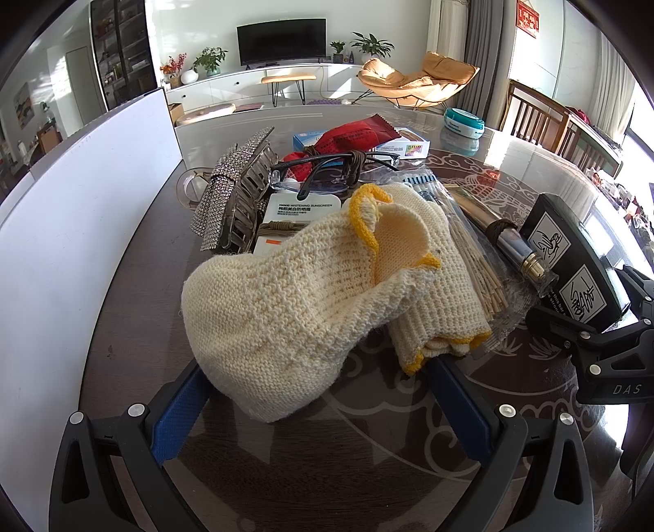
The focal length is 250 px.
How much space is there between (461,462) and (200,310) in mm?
130

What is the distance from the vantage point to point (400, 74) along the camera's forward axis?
1.36 m

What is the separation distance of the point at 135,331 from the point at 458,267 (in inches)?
7.20

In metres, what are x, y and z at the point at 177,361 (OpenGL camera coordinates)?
(-0.077, -0.042, -0.113)

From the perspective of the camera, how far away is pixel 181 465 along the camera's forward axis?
8.1cm

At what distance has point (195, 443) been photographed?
0.293 feet

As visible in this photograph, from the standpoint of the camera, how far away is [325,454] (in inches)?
3.54

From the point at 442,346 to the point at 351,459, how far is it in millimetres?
64

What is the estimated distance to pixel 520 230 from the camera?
5.60 inches

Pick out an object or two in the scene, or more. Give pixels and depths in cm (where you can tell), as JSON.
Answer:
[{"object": "rhinestone hair clip", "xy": [229, 197], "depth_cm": 12.2}, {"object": "sunscreen card", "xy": [303, 209], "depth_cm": 15.2}, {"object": "metal tube", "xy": [515, 250], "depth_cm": 13.5}, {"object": "red packet", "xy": [360, 137], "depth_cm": 17.5}, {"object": "tall white panel", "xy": [61, 213]}]

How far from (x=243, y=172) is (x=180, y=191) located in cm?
4.8

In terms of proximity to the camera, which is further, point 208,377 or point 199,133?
point 199,133

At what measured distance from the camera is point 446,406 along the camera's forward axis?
0.285ft

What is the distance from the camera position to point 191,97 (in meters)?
1.87

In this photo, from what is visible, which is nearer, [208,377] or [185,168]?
[208,377]

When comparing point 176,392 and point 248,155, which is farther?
point 248,155

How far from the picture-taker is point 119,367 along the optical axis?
0.352 ft

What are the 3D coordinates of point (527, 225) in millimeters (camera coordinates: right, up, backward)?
(152, 42, -135)
